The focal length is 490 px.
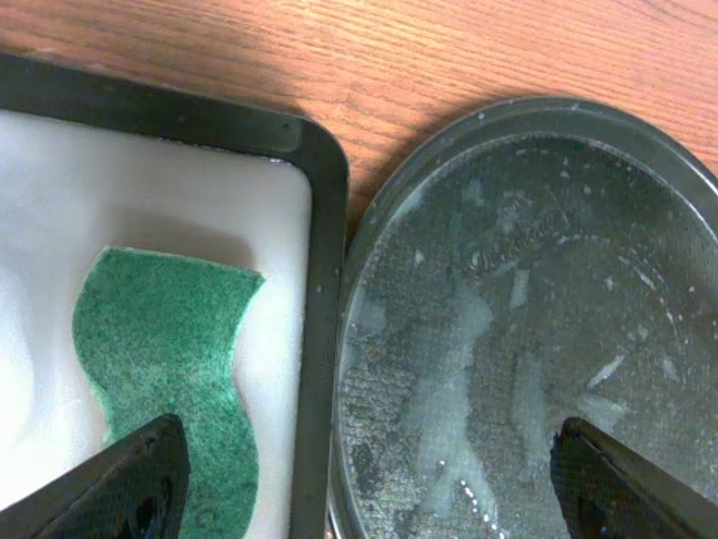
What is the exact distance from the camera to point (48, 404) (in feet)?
0.649

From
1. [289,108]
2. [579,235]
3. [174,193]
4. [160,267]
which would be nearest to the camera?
[160,267]

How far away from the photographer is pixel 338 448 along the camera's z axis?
0.231 metres

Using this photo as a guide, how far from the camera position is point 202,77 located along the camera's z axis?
0.804ft

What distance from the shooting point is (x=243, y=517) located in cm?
19.1

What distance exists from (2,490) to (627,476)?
220 millimetres

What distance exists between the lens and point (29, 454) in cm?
19.3

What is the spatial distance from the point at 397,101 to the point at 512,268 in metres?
0.119

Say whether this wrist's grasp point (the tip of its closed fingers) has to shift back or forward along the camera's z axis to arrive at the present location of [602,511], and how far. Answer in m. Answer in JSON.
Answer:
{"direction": "back", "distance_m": 0.018}

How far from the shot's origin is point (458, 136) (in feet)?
0.894

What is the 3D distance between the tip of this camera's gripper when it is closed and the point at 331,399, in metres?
0.112

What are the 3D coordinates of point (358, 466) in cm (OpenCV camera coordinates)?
(0.0, 9.5, 23.6)

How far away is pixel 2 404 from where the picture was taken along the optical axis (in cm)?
19.3

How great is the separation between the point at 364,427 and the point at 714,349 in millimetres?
265

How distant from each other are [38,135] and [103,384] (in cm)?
11.3

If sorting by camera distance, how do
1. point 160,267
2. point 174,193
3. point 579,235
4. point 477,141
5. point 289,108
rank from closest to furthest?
point 160,267 → point 174,193 → point 289,108 → point 477,141 → point 579,235

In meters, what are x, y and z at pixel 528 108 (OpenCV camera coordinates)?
(0.103, -0.097, 0.290)

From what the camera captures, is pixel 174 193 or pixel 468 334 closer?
pixel 174 193

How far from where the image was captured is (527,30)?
0.327 metres

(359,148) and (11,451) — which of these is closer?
(11,451)

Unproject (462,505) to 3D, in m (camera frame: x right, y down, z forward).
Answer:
(0.054, 0.122, 0.250)

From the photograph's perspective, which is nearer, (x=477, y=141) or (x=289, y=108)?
(x=289, y=108)

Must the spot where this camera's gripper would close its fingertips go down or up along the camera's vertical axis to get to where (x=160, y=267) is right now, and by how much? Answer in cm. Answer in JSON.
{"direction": "up", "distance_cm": 3.5}

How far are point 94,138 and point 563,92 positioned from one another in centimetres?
28.8

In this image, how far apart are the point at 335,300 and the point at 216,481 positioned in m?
0.086

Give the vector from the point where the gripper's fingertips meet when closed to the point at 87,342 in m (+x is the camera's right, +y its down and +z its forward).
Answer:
(-0.102, -0.007, 0.087)

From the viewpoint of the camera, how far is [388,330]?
252 mm
